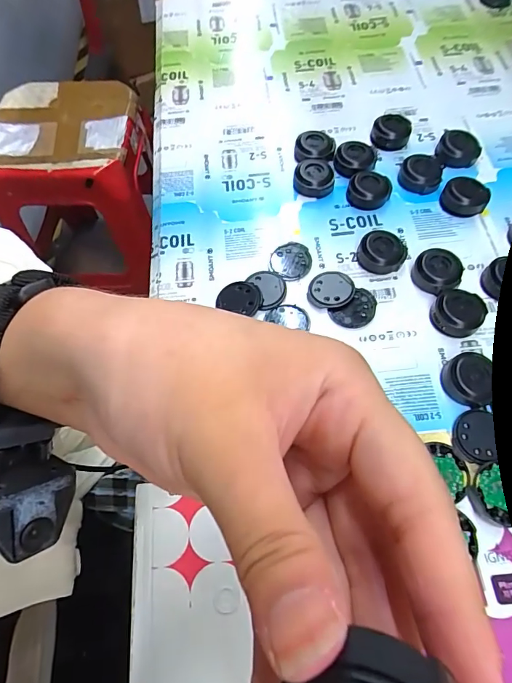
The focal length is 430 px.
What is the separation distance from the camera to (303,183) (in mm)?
322

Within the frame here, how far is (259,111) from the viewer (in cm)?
37.3

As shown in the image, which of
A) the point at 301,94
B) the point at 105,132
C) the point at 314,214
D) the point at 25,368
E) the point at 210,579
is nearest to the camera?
the point at 25,368

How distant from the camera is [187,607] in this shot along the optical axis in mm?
208

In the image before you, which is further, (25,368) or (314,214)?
(314,214)

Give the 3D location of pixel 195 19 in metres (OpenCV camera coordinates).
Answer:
(-0.062, -0.331, 0.444)

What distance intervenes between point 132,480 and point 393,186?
291mm

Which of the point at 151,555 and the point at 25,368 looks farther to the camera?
the point at 151,555

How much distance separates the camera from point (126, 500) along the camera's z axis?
1.029 ft

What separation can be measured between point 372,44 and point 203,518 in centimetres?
44.0

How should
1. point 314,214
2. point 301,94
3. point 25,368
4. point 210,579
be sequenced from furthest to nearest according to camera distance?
point 301,94 → point 314,214 → point 210,579 → point 25,368

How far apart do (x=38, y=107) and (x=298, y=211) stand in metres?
0.833

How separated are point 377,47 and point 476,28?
98 millimetres

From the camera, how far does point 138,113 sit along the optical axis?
88.7 cm

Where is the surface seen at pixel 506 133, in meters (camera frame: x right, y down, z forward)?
(0.201, -0.167, 0.346)

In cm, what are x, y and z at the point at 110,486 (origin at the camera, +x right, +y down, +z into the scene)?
(-10.3, 10.2, 30.6)

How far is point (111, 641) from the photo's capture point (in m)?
0.247

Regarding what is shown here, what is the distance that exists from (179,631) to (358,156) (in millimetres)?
323

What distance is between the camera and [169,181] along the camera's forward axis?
13.54 inches

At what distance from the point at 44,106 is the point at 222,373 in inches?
40.16

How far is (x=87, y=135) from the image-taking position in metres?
0.835

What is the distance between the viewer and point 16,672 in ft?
0.726

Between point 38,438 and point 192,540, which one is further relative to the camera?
point 192,540
